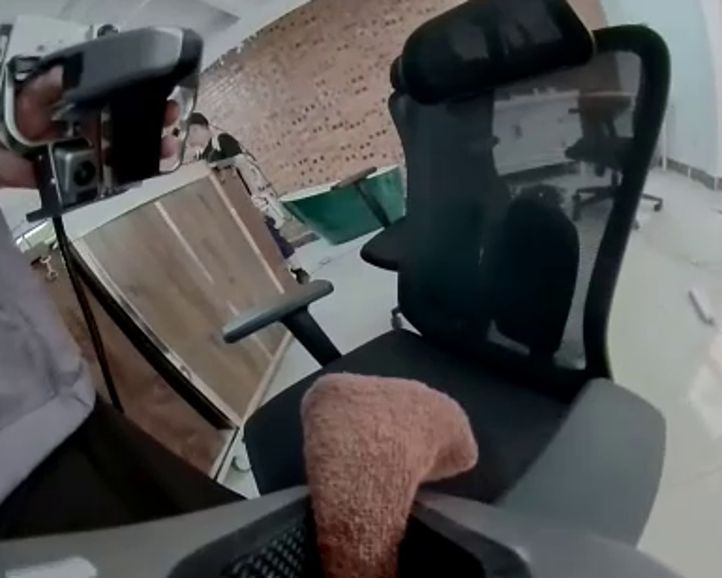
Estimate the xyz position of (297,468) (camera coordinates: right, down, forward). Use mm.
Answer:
(-109, 295, 404)

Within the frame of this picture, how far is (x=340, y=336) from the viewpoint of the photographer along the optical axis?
61.36 inches

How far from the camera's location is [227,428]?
3.044 ft

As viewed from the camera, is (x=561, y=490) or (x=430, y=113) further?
(x=430, y=113)

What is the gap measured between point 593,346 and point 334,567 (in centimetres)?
42.0

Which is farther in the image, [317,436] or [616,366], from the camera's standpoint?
[616,366]

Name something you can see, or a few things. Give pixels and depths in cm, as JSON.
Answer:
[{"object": "pinkish-brown cloth", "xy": [372, 460], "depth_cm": 6.6}]

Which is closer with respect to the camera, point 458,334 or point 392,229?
point 458,334

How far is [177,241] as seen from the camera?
0.96m

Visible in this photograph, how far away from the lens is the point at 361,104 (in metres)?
2.81

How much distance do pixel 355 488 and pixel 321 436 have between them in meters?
0.02

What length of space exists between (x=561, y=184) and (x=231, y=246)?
4.079 feet

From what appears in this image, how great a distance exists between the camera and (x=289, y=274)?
65.54 inches

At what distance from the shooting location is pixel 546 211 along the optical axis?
375 millimetres

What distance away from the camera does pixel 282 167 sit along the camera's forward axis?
3.25 m

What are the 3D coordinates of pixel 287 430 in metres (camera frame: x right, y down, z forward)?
(-0.139, 0.261, 0.474)

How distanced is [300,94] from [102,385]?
3.22m

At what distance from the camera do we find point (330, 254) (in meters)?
2.92
